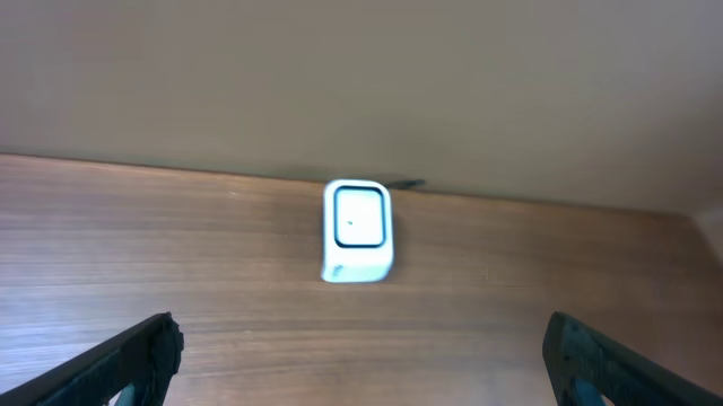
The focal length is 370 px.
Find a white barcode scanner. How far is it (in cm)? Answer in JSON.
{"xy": [357, 202], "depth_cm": 49.2}
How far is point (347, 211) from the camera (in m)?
0.485
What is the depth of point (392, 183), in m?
0.633
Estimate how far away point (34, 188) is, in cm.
48.5
